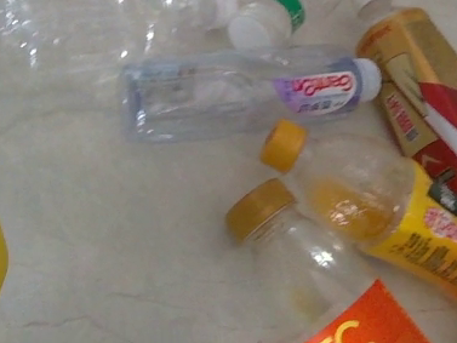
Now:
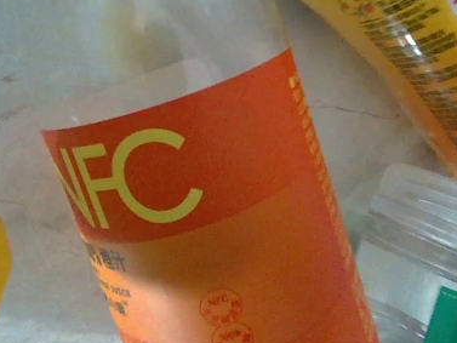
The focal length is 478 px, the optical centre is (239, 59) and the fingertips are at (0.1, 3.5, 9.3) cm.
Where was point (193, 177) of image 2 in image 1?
[367, 337]
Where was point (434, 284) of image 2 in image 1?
out of view
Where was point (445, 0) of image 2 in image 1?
[431, 233]
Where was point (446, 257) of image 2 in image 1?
out of view
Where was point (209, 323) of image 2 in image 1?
out of view
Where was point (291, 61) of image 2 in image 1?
[380, 283]
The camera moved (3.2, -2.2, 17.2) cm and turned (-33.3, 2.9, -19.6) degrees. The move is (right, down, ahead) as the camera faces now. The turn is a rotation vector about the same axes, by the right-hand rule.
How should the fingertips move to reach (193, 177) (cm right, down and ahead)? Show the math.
Match in image 1: (367, 337)
Lens distortion: small
With the camera's turn undone = (367, 337) rotated by (33.3, -2.9, 19.6) degrees = (283, 55)
Disparity in y = 55 − 177 = -122 px
Pixels from centre = 55 − 59 = -4 px
Depth = (focal length × move down − pixels from centre × move ahead) / disparity = (478 × (-2.2) − (-4) × 17.2) / (-122) = (-1051.6 − (-68.8)) / (-122) = -982.8 / (-122) = 8.1 cm
Right of the camera = (x − centre x) × depth / focal length = (193 − 239) × 8.1 / 478 = -0.8 cm
Down from the camera = (y − centre y) × depth / focal length = (177 − 59) × 8.1 / 478 = 2.0 cm
Offset = (right, down, depth) − fingertips = (-0.8, 2.0, 8.1) − (0.1, 3.5, 9.3) = (-0.9, -1.5, -1.2) cm
Between the fingers? no
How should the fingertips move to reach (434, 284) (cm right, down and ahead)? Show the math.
Match in image 1: out of view, so can't triangulate
Estimated depth ≈ 13.5 cm
Right of the camera = (x − centre x) × depth / focal length = (434 − 239) × 13.5 / 478 = 5.5 cm
Down from the camera = (y − centre y) × depth / focal length = (284 − 59) × 13.5 / 478 = 6.4 cm
Offset = (right, down, depth) − fingertips = (5.5, 6.4, 13.5) − (0.1, 3.5, 9.3) = (5.4, 2.9, 4.2) cm
Between the fingers? no
